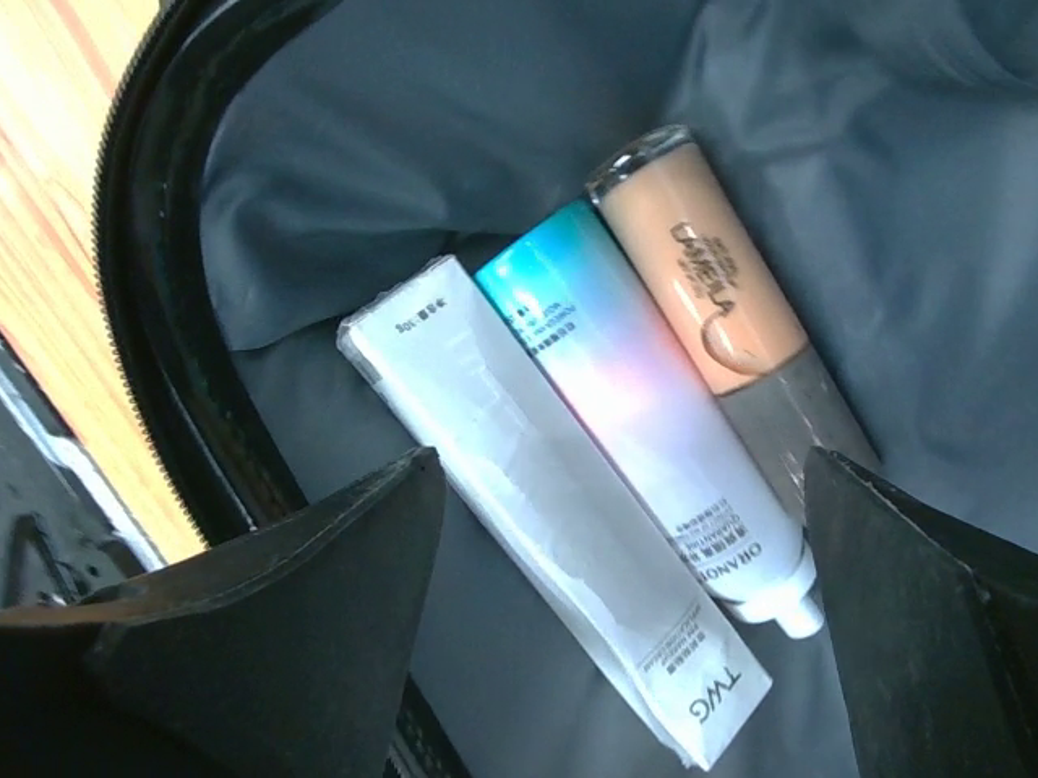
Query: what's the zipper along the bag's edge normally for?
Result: opening and closing the bag
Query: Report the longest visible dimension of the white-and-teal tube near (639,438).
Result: 13.0 cm
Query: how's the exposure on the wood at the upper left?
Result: very bright, close to washed out
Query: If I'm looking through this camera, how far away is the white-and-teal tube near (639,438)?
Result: 19.7 cm
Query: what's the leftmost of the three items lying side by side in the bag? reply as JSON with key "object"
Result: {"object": "long white box"}
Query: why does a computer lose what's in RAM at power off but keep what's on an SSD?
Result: RAM needs power to hold its data, while an SSD uses flash memory that keeps data without power.
